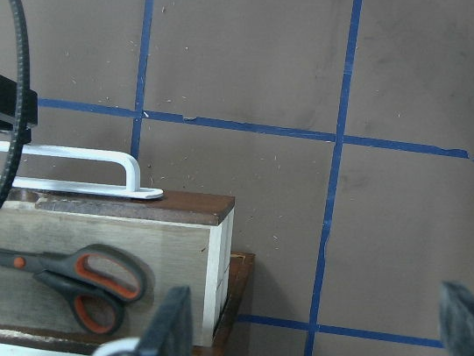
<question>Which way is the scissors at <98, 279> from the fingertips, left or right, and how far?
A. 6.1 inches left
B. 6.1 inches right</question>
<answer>A</answer>
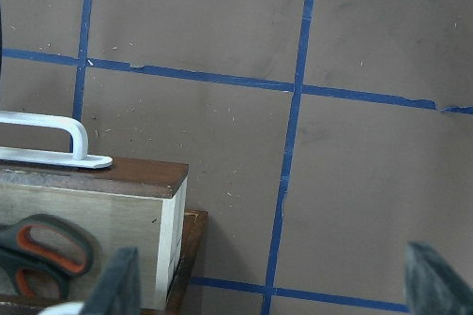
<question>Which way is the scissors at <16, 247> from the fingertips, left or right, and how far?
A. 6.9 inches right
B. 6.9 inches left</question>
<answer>B</answer>
